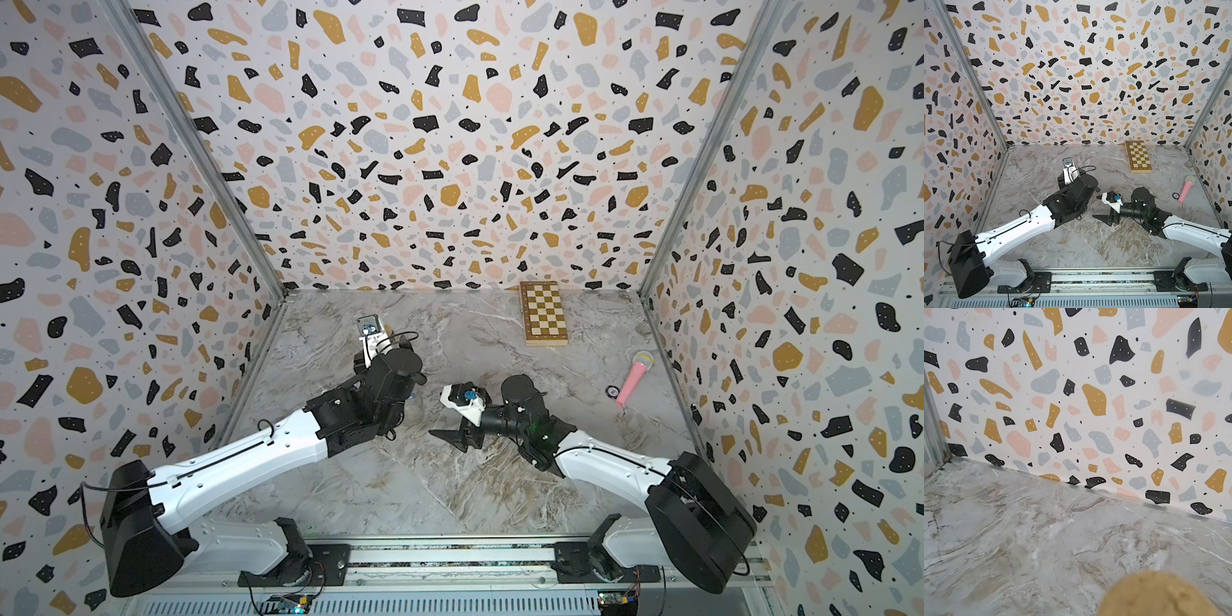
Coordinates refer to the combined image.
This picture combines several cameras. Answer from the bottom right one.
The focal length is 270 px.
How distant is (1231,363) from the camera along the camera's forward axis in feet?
1.414

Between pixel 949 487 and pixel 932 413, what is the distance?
0.566 ft

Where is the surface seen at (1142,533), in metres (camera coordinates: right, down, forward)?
(0.127, 0.133, 0.498)

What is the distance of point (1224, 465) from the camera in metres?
0.509

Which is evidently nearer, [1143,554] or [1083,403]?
[1143,554]

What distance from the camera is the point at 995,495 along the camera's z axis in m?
0.566

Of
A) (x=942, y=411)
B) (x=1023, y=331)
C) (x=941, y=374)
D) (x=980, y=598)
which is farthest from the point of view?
(x=942, y=411)

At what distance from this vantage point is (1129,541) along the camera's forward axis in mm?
482

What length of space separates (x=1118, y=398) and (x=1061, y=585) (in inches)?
13.02

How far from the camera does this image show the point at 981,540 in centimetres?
47.1

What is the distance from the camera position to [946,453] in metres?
0.699

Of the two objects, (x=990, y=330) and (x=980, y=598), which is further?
(x=990, y=330)

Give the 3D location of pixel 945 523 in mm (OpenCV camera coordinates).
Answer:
(-236, 108, 502)

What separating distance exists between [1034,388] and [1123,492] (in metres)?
0.281

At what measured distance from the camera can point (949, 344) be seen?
0.568 metres

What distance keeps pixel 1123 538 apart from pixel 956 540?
29.5cm

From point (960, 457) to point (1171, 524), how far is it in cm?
51.8

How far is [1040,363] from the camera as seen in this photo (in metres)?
0.532

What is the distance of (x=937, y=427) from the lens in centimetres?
66.7

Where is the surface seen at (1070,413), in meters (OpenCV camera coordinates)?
(-0.011, -0.087, 0.561)

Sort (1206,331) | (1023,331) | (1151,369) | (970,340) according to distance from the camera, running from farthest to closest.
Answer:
(970,340), (1023,331), (1151,369), (1206,331)

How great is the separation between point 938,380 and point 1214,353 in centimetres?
53.4

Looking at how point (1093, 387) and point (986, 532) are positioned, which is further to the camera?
point (1093, 387)
